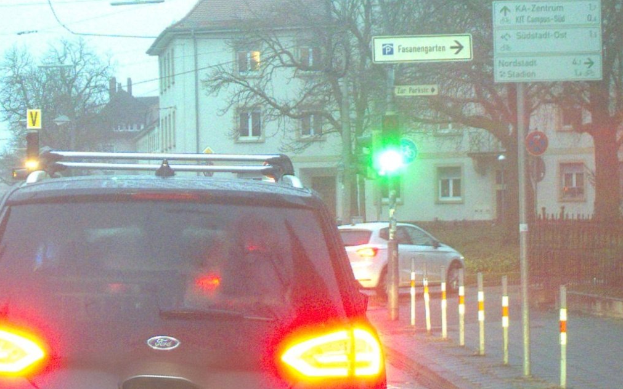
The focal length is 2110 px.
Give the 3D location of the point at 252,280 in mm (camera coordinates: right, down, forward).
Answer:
(-213, 307, 7590)

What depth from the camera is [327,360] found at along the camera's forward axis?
24.9 feet

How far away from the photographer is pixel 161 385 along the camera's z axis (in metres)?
7.53

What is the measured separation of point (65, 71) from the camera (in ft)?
145

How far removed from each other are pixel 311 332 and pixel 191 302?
0.45m

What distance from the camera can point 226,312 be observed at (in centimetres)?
754

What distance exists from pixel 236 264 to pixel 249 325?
28 centimetres

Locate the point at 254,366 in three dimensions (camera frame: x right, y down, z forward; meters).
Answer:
(-0.20, 0.61, 7.53)

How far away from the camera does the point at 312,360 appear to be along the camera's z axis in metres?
7.60

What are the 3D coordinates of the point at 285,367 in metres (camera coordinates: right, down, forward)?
(-0.09, 0.61, 7.52)

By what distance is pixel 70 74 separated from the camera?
43.9 m

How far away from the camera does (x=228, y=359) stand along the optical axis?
757 centimetres

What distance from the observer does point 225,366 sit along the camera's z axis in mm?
7544

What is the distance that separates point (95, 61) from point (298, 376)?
121 feet

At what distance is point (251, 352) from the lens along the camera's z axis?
7.57 meters
